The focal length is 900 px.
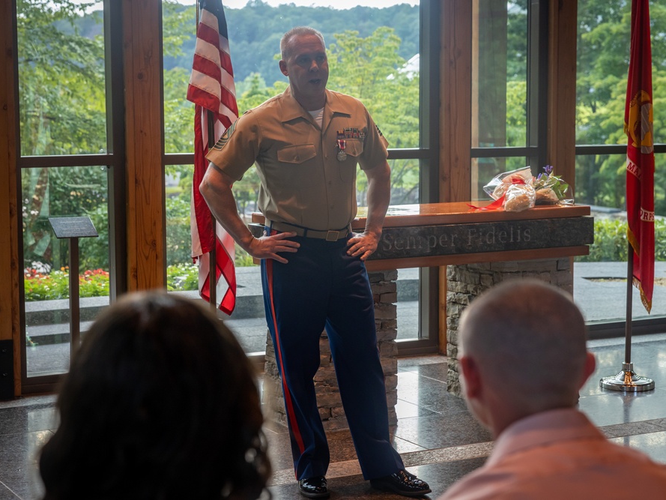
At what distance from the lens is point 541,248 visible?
186 inches

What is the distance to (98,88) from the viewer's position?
5.22 metres

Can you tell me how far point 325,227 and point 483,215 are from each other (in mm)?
1254

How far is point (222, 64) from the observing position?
454cm

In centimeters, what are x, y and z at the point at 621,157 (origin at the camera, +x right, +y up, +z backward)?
(217, 69, -682)

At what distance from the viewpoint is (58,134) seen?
5164 millimetres

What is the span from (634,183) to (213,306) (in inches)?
103

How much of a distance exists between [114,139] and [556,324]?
427 cm

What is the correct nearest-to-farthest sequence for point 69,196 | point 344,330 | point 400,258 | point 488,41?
point 344,330, point 400,258, point 69,196, point 488,41

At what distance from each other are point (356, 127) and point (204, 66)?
1.14m

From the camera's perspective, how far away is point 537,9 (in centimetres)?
630

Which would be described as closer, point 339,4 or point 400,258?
point 400,258

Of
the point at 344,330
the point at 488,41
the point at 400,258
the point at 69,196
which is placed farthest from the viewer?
the point at 488,41

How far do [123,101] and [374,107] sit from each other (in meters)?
1.71

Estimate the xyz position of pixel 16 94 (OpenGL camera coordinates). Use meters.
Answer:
(-1.75, 0.86, -4.97)

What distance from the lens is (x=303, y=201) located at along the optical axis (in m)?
3.58

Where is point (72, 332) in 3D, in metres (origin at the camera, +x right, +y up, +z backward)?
(-1.22, -0.39, -4.22)

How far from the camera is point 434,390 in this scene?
5229mm

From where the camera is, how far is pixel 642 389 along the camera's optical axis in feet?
17.2

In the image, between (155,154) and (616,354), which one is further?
(616,354)

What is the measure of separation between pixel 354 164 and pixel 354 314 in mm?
608

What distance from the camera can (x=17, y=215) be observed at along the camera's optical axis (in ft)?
16.4

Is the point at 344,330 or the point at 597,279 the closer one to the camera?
the point at 344,330
